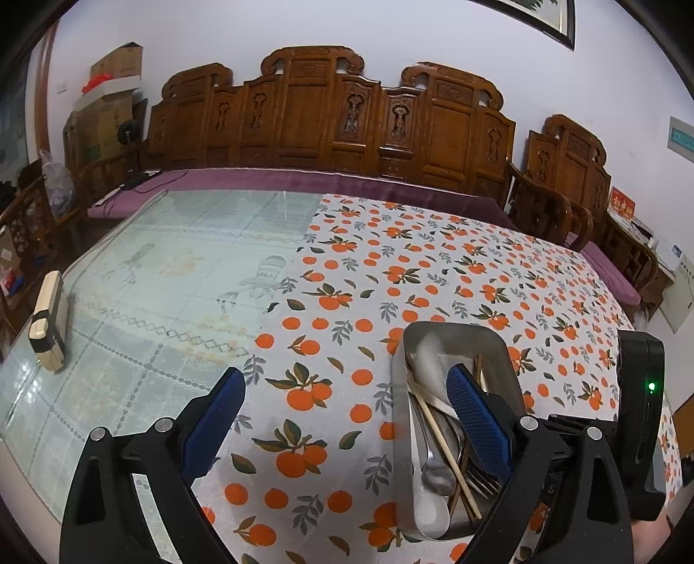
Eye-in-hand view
The estimated distance from the surface at (528, 330) to the surface at (423, 397) is 23 cm.
Of the surface at (312, 138) and the surface at (423, 251), the more distant from the viewpoint is the surface at (312, 138).
From the camera's viewpoint, the closer of the surface at (528, 330) and the surface at (423, 397) is the surface at (423, 397).
Seen from the camera, the surface at (278, 192) lies at a depth of 63 cm.
Looking through the camera, the surface at (312, 161) is about 117 cm away.
The depth of the surface at (397, 141) is 109 cm.
